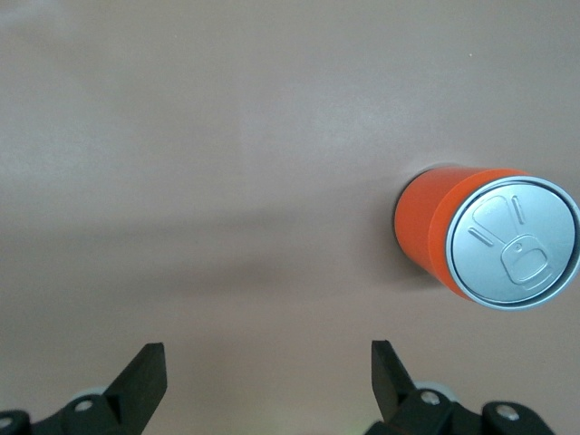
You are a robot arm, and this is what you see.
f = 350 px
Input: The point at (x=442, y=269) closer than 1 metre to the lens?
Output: Yes
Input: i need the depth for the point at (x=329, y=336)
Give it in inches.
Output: Estimated at 25.9 inches.
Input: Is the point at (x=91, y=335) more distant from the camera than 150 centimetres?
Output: No
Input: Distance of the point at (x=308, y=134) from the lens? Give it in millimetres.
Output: I'd estimate 595 millimetres.
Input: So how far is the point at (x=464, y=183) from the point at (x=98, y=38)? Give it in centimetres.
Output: Estimated: 61.1 centimetres.
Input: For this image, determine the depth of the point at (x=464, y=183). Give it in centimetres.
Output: 43.2 centimetres, roughly.
